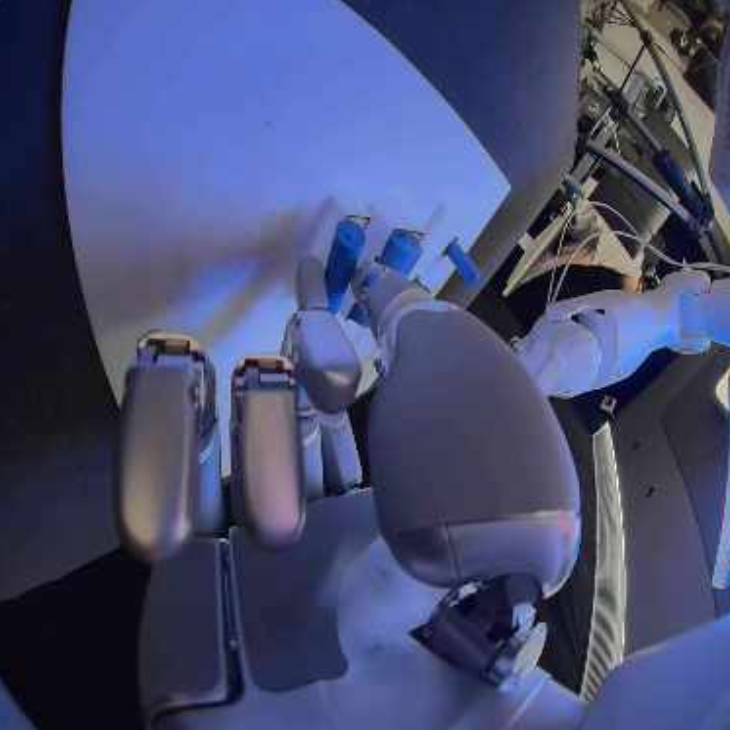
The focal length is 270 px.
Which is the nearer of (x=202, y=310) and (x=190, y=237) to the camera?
(x=190, y=237)

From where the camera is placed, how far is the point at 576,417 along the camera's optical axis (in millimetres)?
2193

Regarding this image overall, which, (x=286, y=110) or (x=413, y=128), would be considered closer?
(x=286, y=110)

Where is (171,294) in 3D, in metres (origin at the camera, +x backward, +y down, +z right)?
(-0.091, -0.022, -0.082)

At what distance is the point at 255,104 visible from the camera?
0.063m

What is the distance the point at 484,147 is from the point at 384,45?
0.444 ft

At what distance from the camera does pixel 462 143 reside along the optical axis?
0.146 meters

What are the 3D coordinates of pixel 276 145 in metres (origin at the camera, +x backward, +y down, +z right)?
(-0.079, -0.064, -0.032)

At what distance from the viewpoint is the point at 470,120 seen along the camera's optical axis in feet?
0.441

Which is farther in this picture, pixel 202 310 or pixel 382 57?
pixel 202 310

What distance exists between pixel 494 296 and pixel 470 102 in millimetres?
2354

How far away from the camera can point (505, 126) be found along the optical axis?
16.5 centimetres

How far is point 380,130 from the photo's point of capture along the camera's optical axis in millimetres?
102

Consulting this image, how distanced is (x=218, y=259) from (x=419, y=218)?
0.140 m

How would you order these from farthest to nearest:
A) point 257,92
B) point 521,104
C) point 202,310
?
point 521,104
point 202,310
point 257,92

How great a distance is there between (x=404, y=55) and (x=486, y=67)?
74 millimetres

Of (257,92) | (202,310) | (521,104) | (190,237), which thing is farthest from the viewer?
(521,104)

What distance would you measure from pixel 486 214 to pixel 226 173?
28.0 cm

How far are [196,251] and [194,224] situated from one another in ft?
0.036

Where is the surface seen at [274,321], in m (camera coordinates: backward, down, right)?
(-0.157, -0.021, -0.056)

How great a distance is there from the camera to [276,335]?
0.169 metres

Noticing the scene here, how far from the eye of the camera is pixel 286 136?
78 millimetres

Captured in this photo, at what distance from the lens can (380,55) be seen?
0.074 meters
